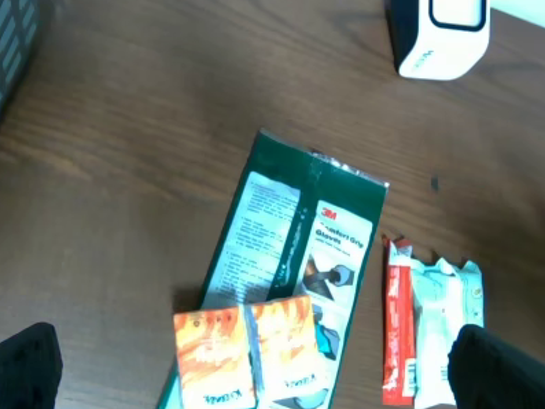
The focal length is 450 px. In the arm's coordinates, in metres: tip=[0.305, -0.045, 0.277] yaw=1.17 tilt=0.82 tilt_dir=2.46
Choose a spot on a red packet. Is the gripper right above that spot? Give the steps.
Red packet: at (400, 371)
Where the gripper would land: (148, 341)
Offset right in the image ≈ 0.220 m
Offset up in the image ≈ -0.024 m
Image right, in the arm's axes = (cos(yaw), sin(yaw)) = (cos(1.17), sin(1.17)) = (0.390, 0.921)
Image up, in the arm's axes = (-sin(yaw), cos(yaw)) = (-0.921, 0.390)
Move = offset right × image right + offset up × image up = 0.220 × (0.390, 0.921) + (-0.024) × (-0.921, 0.390) = (0.108, 0.193) m
Target = tip + move = (0.305, -0.045) + (0.108, 0.193) = (0.413, 0.148) m
Distance to move = √(0.108² + 0.193²) = 0.221 m
Lined up (within 0.02 m)? 0.221 ≥ 0.02, so no
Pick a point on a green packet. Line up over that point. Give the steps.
Green packet: at (295, 240)
Where the gripper would land: (148, 341)
Offset right in the image ≈ 0.122 m
Offset up in the image ≈ 0.088 m
Image right, in the arm's axes = (cos(yaw), sin(yaw)) = (cos(1.17), sin(1.17)) = (0.390, 0.921)
Image up, in the arm's axes = (-sin(yaw), cos(yaw)) = (-0.921, 0.390)
Move = offset right × image right + offset up × image up = 0.122 × (0.390, 0.921) + 0.088 × (-0.921, 0.390) = (-0.033, 0.147) m
Target = tip + move = (0.305, -0.045) + (-0.033, 0.147) = (0.272, 0.102) m
Distance to move = √((-0.033)² + 0.147²) = 0.151 m
Already lined up (within 0.02 m)? 0.151 ≥ 0.02, so no
